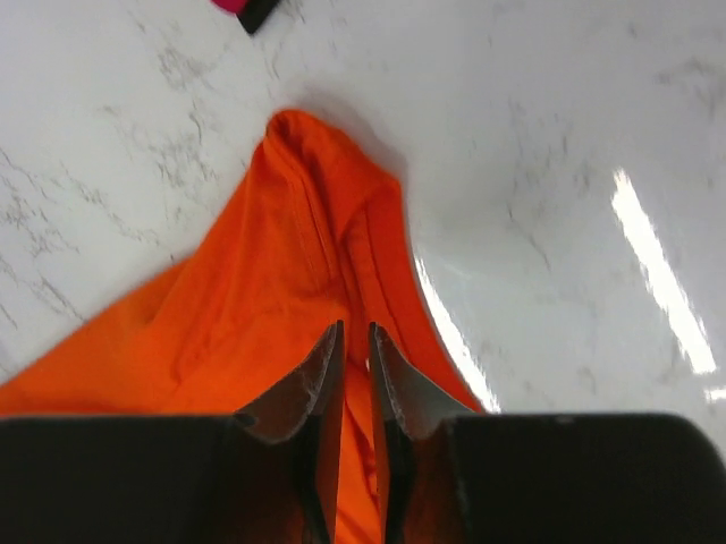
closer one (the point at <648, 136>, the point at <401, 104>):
the point at <648, 136>
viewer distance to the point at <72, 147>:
25.5cm
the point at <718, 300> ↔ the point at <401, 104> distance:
13.1cm
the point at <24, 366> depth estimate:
36.8cm
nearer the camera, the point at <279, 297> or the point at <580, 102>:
the point at <580, 102>
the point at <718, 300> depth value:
14.9cm
